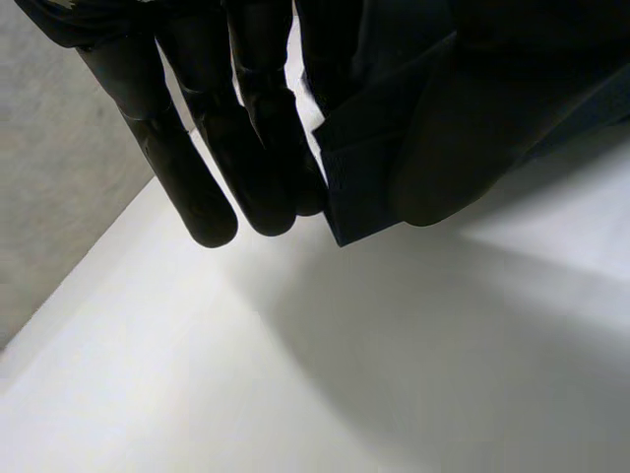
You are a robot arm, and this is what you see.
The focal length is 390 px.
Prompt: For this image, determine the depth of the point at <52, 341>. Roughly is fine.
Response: Looks like 40 centimeters.

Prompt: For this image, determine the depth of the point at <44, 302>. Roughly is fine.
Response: Looks like 51 centimeters.

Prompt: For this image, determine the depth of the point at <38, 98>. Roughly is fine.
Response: Looks like 46 centimeters.

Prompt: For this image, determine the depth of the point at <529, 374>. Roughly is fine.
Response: Looks like 17 centimeters.

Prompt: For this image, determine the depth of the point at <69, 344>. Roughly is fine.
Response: Looks like 37 centimeters.

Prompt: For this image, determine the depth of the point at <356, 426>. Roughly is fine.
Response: Looks like 19 centimeters.

